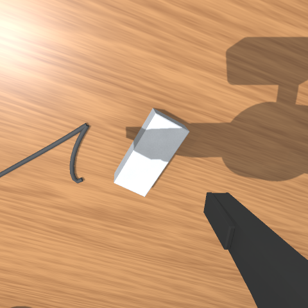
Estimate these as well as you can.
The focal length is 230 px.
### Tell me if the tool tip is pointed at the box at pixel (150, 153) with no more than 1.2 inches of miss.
no

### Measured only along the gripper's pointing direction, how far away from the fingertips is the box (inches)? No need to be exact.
4 inches

